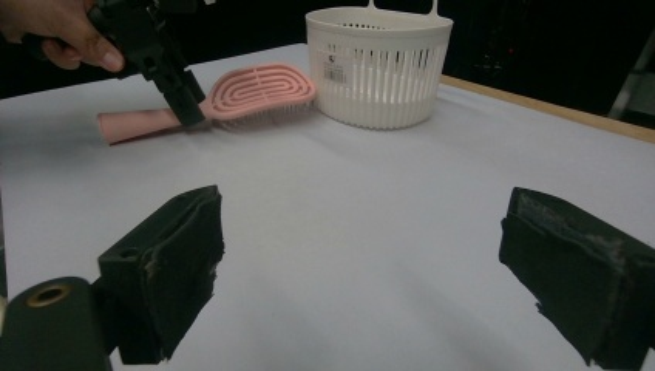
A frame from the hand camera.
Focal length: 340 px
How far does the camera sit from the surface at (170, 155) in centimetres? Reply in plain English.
Roughly 32.1 centimetres from the viewpoint.
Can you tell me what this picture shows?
A pink hairbrush and a white slotted basket sit on a white tabletop, with a hand holding a black device at the upper left and two dark gripper jaws in the foreground.
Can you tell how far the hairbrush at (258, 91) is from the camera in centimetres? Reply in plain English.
The hairbrush at (258, 91) sits about 36.1 centimetres away.
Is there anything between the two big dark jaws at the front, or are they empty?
The jaws are open and not holding anything.
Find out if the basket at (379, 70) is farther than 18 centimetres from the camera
yes
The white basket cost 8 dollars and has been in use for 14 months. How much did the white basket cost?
The white basket cost 8 dollars.
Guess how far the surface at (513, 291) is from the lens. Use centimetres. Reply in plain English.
Around 19.0 centimetres.
